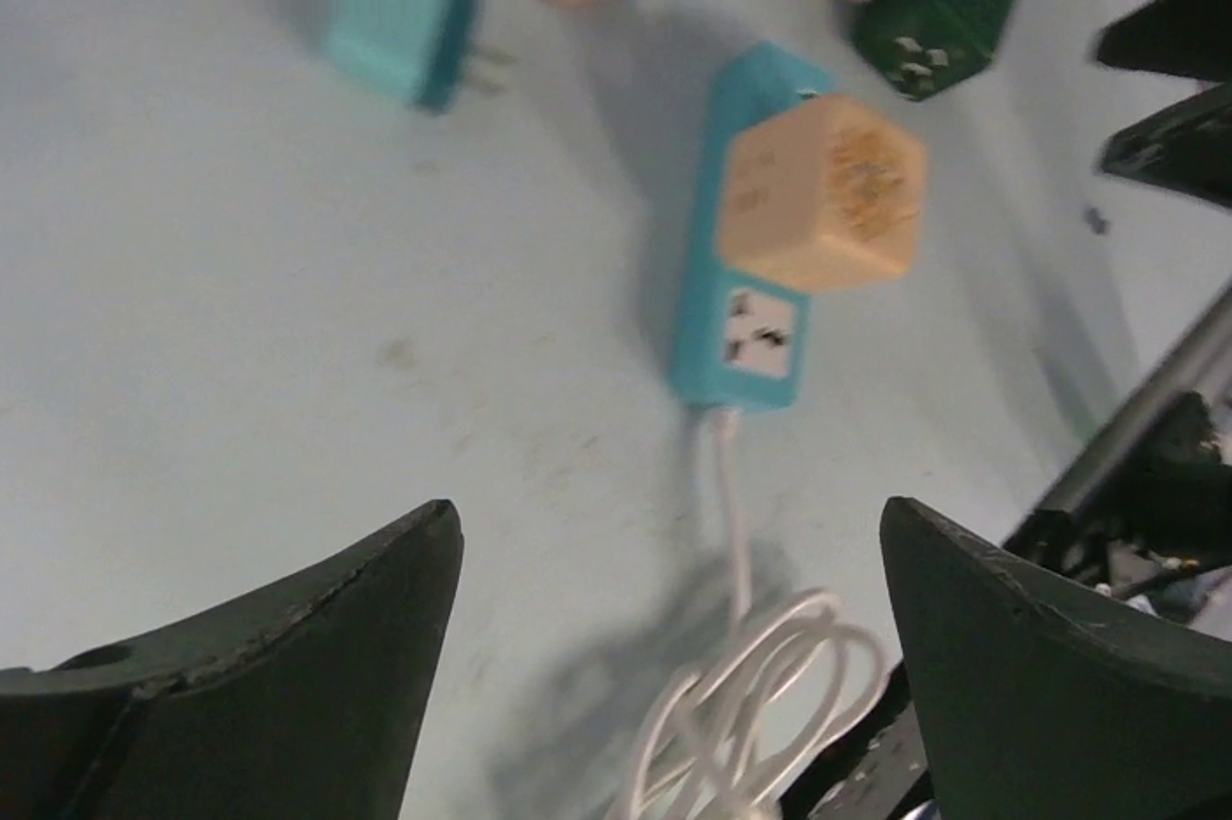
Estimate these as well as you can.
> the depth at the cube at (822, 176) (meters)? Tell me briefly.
It's about 0.26 metres away.
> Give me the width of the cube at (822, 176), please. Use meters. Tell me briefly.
Just about 0.08 metres.
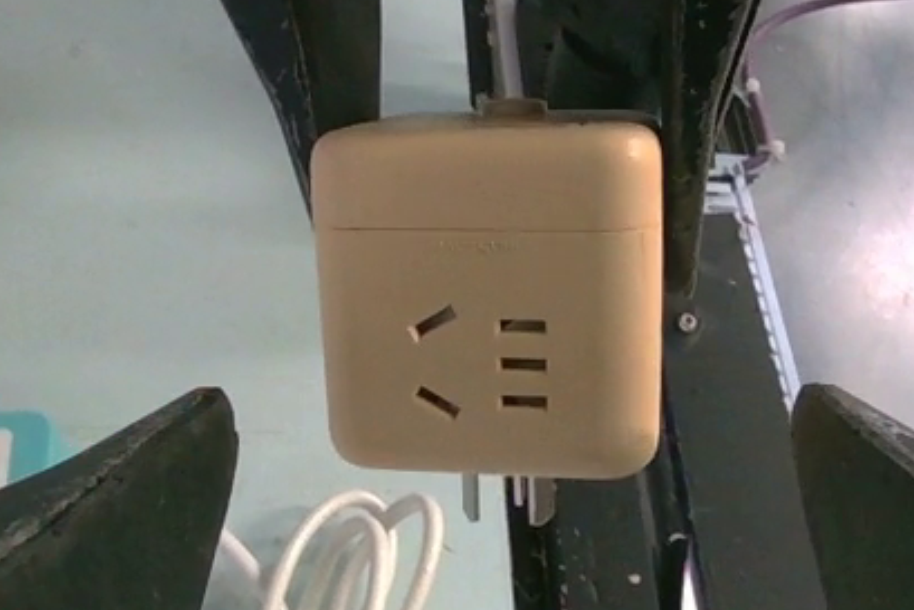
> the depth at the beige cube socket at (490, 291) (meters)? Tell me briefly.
It's about 0.15 metres away.
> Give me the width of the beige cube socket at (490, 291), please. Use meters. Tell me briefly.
Just about 0.05 metres.
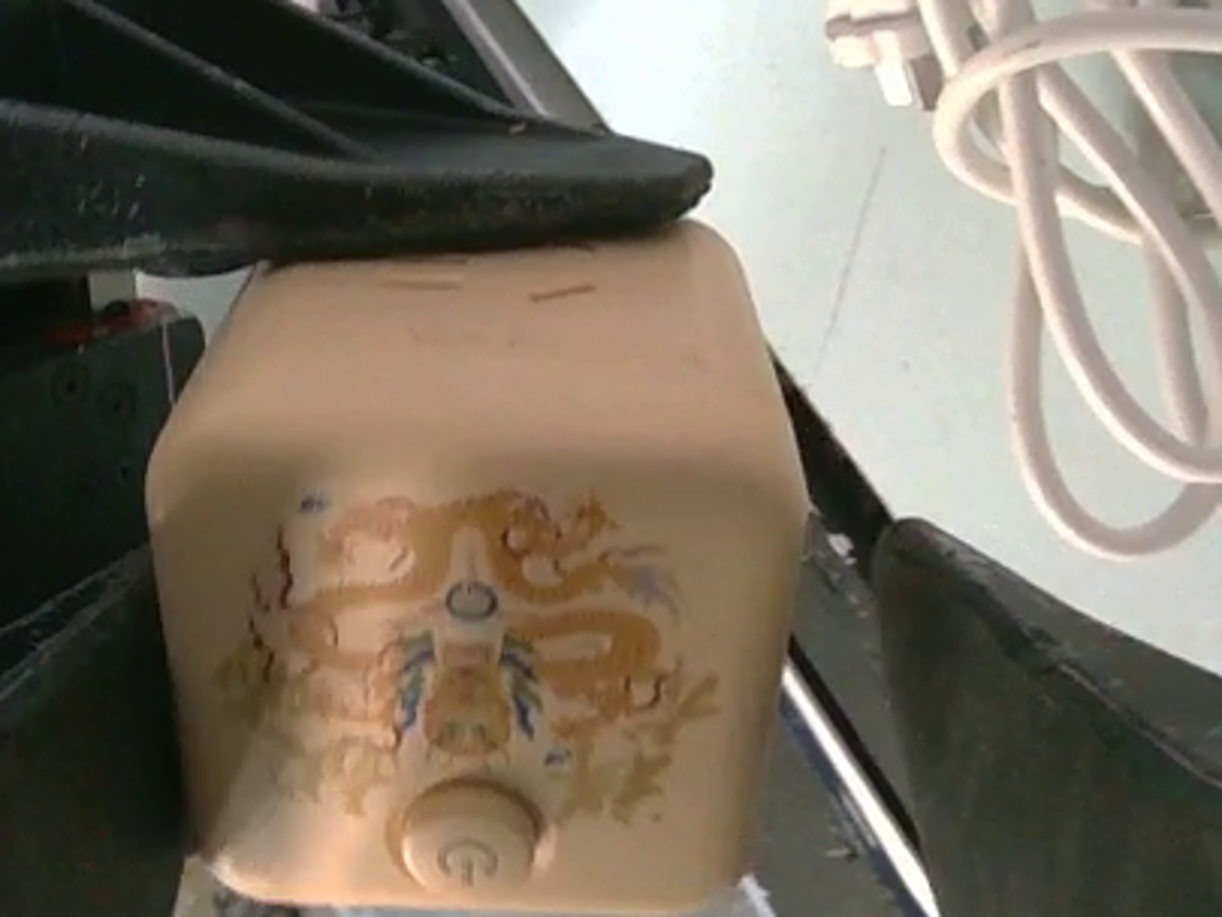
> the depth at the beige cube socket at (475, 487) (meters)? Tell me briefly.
It's about 0.11 metres away.
